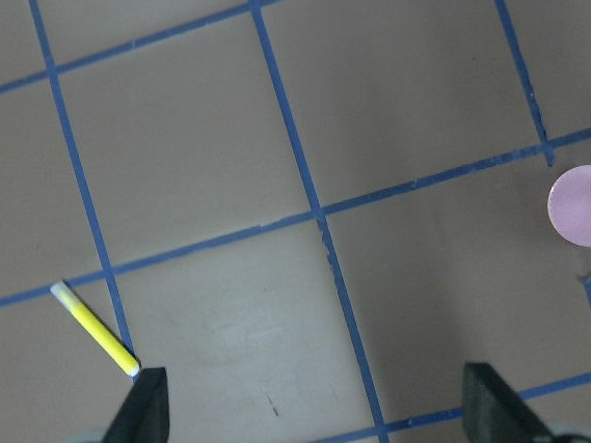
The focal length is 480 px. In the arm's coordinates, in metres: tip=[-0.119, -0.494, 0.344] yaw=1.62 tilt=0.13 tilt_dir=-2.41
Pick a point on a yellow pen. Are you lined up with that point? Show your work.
Yellow pen: pixel (60, 289)
Going straight down, the gripper lands at: (315, 256)
Offset right in the image ≈ -0.279 m
Offset up in the image ≈ -0.037 m
Image right, in the arm's axes = (cos(yaw), sin(yaw)) = (cos(1.62), sin(1.62)) = (-0.049, 0.999)
Image up, in the arm's axes = (-sin(yaw), cos(yaw)) = (-0.999, -0.049)
Move = offset right * image right + offset up * image up = -0.279 * (-0.049, 0.999) + (-0.037) * (-0.999, -0.049) = (0.051, -0.277) m
Goal = tip + move = (-0.119, -0.494) + (0.051, -0.277) = (-0.068, -0.771) m
Length of the move = sqrt(0.051^2 + (-0.277)^2) = 0.282 m
Lined up (within 0.02 m)? 0.282 >= 0.02, so no
